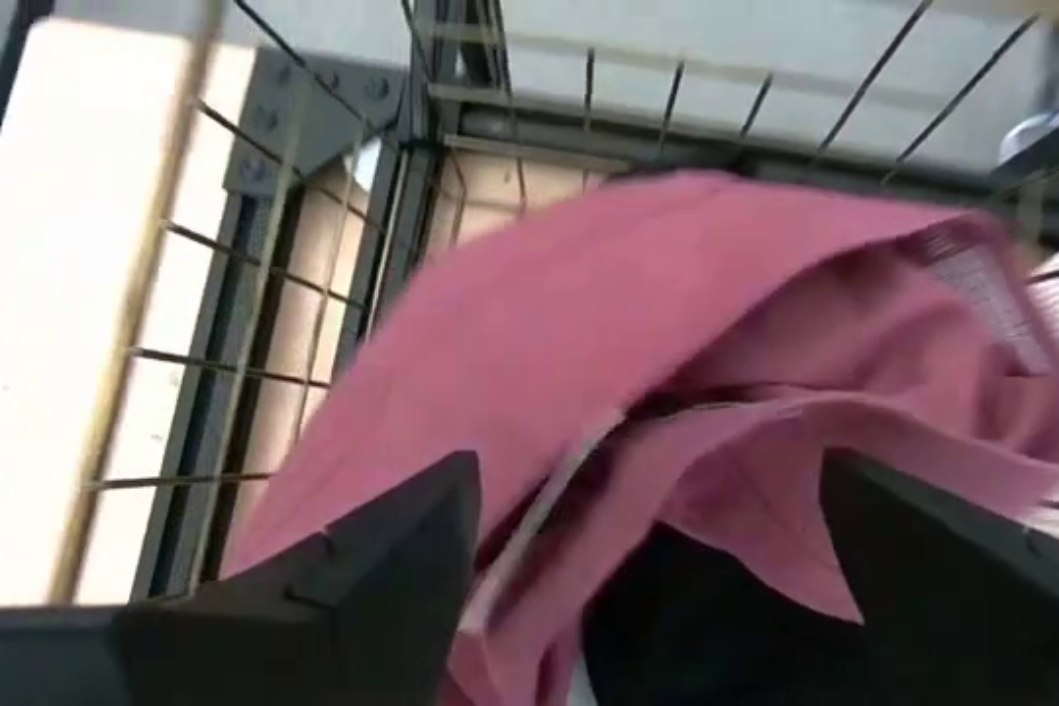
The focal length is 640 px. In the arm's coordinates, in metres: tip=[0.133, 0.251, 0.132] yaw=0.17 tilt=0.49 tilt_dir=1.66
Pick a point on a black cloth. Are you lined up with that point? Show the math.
Black cloth: at (697, 638)
Spot straight below the gripper: (599, 456)
Gap right in the image: about 0.036 m
Gap up in the image: about -0.068 m
Image right, in the arm's axes = (cos(yaw), sin(yaw)) = (cos(0.17), sin(0.17)) = (0.986, 0.169)
Image up, in the arm's axes = (-sin(yaw), cos(yaw)) = (-0.169, 0.986)
Move = gap right * image right + gap up * image up = 0.036 * (0.986, 0.169) + (-0.068) * (-0.169, 0.986) = (0.047, -0.061) m
Target = tip + move = (0.133, 0.251) + (0.047, -0.061) = (0.180, 0.190) m
Distance to move = sqrt(0.047^2 + (-0.061)^2) = 0.077 m
Lined up (within 0.02 m)? 0.077 >= 0.02, so no
